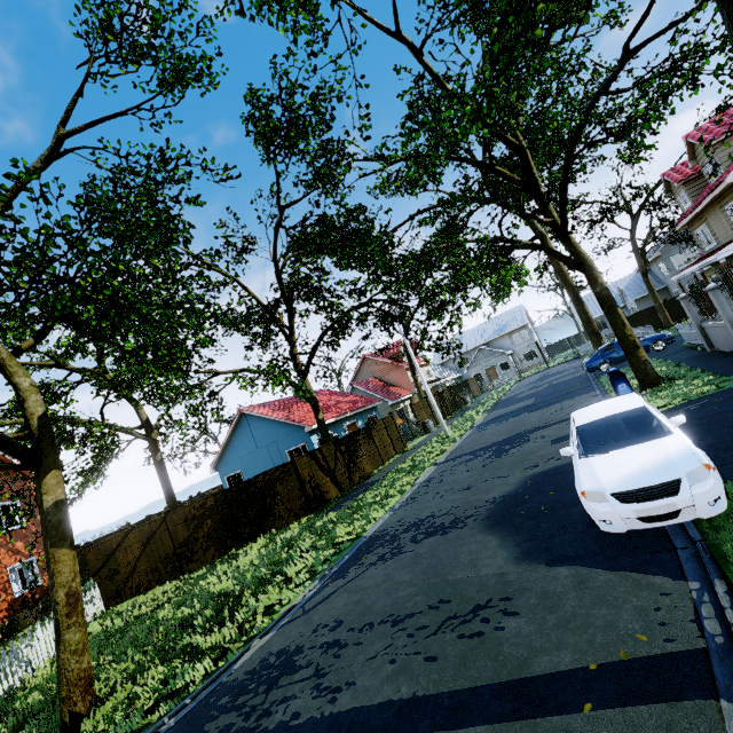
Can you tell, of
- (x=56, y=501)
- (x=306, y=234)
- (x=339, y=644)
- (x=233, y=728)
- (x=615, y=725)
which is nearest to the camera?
(x=615, y=725)

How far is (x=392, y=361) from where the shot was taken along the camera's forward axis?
133 ft

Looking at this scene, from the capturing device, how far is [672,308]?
3119cm

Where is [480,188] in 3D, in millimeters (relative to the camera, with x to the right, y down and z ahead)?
(5359, -8375, 17234)

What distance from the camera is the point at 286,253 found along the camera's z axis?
20516 mm

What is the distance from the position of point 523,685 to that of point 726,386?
1027 cm

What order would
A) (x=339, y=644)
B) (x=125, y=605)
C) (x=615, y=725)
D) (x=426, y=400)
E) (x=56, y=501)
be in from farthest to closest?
(x=426, y=400)
(x=125, y=605)
(x=56, y=501)
(x=339, y=644)
(x=615, y=725)

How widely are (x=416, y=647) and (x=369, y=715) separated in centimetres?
100

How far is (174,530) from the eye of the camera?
14.4 m

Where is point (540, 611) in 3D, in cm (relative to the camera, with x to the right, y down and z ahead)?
(214, 302, 452)

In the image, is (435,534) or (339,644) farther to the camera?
(435,534)

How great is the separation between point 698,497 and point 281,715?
593 cm

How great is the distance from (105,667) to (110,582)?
268 inches

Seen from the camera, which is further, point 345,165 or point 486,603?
point 345,165

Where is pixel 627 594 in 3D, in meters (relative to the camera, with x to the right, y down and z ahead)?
(2.99, 2.62, 4.21)

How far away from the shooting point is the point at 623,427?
7676 mm

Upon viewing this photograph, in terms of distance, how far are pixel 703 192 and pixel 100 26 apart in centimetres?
2675

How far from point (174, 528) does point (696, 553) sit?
15849 mm

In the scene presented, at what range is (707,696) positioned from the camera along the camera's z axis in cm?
287

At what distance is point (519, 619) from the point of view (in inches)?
179

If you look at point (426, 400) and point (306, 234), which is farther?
point (426, 400)

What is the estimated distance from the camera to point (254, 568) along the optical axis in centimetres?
1023

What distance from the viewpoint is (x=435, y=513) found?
9.65 m
